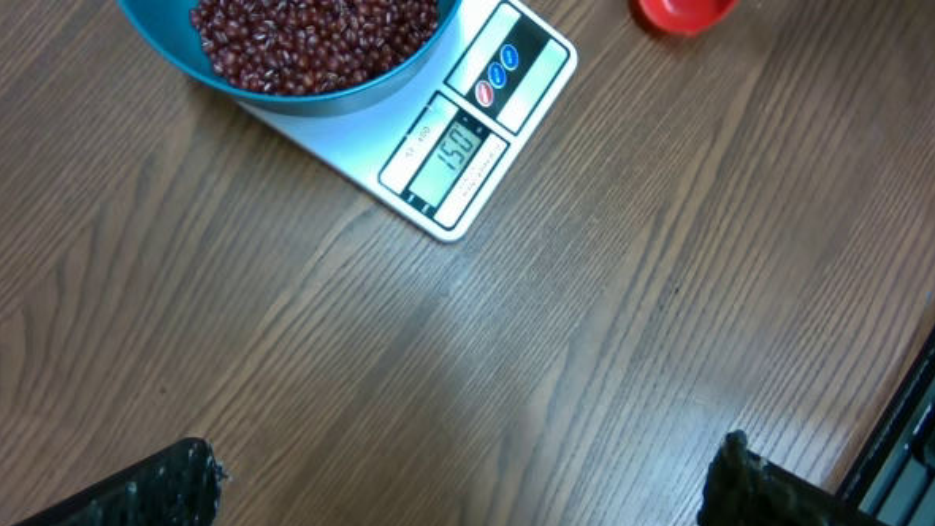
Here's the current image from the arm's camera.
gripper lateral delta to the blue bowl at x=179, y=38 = left 0.144 metres
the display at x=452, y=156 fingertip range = 0.246 metres
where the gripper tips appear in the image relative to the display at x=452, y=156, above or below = below
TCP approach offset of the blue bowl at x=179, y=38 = 0.212 metres
